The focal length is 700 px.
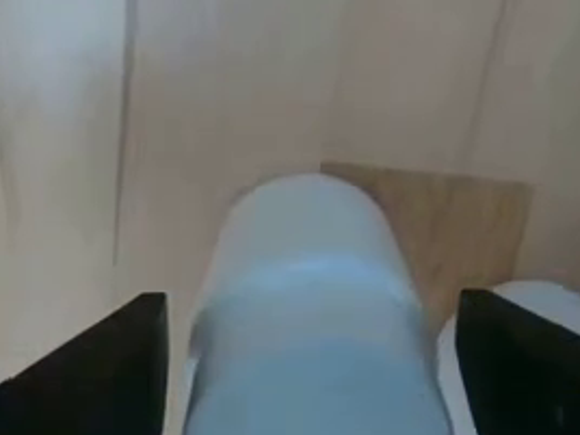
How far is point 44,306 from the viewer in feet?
0.536

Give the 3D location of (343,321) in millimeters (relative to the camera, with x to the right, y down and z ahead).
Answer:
(7, 14, 93)

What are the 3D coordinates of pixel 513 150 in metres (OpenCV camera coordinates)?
(0.048, -0.014, 0.151)

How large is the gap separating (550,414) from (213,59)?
0.317 ft

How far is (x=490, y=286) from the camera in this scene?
16.1 centimetres

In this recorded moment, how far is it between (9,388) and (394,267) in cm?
6.2

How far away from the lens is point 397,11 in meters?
0.143

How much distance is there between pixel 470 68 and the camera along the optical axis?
0.146 m

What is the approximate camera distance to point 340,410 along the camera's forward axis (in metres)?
0.091

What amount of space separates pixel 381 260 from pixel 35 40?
87mm

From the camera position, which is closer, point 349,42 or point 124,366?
point 124,366

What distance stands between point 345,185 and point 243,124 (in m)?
0.026

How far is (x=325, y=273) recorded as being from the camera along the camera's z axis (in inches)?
4.07

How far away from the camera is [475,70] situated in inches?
5.75

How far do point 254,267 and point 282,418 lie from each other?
0.025 meters

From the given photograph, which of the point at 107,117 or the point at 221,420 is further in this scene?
the point at 107,117

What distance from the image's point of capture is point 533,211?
156mm

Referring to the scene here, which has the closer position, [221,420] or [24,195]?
[221,420]

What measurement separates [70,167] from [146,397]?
7.7 centimetres

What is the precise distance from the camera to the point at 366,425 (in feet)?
0.298

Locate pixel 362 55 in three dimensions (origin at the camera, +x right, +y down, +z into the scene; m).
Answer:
(0.015, -0.034, 0.145)
